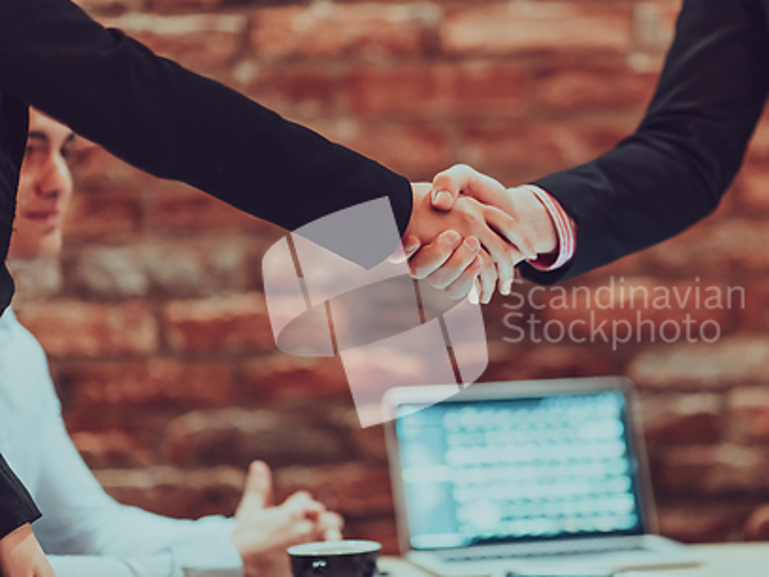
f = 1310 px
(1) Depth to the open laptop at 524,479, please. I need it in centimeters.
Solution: I'd estimate 158cm.
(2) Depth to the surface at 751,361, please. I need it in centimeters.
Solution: I'd estimate 171cm.
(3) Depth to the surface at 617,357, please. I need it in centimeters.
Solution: I'd estimate 171cm.
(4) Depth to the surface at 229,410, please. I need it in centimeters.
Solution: I'd estimate 169cm.
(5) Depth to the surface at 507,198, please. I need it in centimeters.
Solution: I'd estimate 136cm.
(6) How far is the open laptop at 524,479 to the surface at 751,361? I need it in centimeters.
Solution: 35cm
